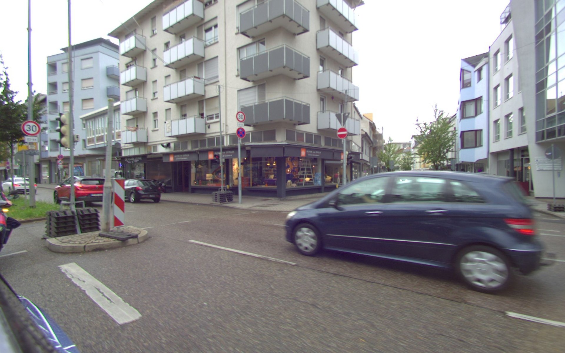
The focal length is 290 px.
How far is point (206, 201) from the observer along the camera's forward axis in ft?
60.9

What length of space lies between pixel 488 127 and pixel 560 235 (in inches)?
1220

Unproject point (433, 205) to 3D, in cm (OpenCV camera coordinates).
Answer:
(219, 41, 414)

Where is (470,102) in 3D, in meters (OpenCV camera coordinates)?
(21.55, -7.91, 32.80)

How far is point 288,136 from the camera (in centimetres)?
1836

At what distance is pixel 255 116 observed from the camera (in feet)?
57.4

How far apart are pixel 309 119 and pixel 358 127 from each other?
25.3 feet

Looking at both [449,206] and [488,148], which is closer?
[449,206]

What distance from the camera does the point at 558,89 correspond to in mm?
16168

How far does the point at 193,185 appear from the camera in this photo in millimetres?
23686

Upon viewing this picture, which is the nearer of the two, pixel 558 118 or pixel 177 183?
pixel 558 118

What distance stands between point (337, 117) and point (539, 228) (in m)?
18.2

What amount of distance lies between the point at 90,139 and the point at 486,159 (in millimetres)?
46411

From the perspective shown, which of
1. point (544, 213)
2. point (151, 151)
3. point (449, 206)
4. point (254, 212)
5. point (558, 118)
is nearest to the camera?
point (544, 213)

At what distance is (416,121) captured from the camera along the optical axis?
113ft

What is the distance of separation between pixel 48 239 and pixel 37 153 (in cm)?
5275

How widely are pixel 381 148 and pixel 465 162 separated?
15.2 m

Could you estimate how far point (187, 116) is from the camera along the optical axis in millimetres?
23568

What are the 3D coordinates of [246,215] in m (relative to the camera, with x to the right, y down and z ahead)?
(-1.30, 1.60, 12.07)

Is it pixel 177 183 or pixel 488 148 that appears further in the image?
pixel 488 148

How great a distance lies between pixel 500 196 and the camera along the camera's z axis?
3.82 metres

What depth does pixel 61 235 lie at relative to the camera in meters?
6.81

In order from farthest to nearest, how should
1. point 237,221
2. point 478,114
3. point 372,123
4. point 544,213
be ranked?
1. point 372,123
2. point 478,114
3. point 237,221
4. point 544,213
